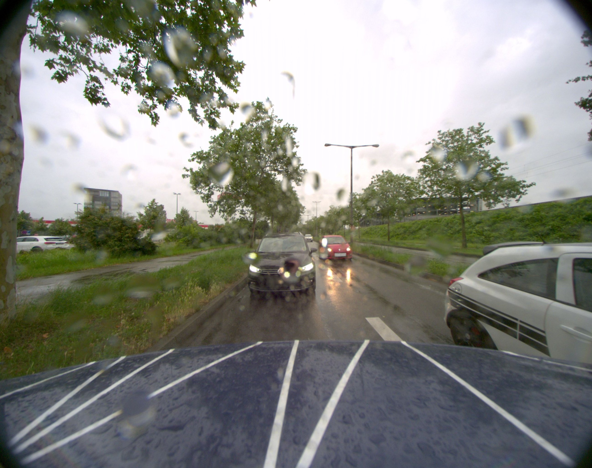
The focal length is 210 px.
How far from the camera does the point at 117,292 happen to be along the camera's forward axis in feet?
15.3

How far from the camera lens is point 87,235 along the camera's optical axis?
12177 mm

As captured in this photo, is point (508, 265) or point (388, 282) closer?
point (508, 265)

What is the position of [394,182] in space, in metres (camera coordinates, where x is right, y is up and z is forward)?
(14.91, 8.19, 31.79)

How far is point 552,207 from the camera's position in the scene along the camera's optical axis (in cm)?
2587

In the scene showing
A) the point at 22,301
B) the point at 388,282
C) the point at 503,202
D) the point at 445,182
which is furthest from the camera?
the point at 445,182

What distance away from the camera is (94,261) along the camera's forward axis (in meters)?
11.6

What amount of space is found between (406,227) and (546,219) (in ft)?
107

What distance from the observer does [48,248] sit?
15.0 m

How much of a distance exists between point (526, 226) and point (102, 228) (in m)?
42.3

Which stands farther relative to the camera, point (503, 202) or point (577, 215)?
point (577, 215)

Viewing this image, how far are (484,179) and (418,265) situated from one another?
16.2 m

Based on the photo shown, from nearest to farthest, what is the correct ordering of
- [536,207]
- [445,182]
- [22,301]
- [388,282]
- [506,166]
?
[22,301]
[388,282]
[506,166]
[445,182]
[536,207]

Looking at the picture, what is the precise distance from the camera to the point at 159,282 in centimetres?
657

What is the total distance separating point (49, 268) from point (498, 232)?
43034 mm

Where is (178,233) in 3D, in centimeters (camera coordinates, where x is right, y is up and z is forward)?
(-1225, 29, 2147)

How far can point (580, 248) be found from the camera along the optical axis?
59.7ft

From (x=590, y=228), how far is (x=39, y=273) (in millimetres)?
39966

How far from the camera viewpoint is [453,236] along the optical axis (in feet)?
116

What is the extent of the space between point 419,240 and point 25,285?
1800 inches

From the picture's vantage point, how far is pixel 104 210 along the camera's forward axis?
13.2m

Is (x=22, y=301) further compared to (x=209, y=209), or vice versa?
(x=209, y=209)

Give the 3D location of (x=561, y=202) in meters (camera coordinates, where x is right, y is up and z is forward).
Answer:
(33.76, 4.33, 26.52)
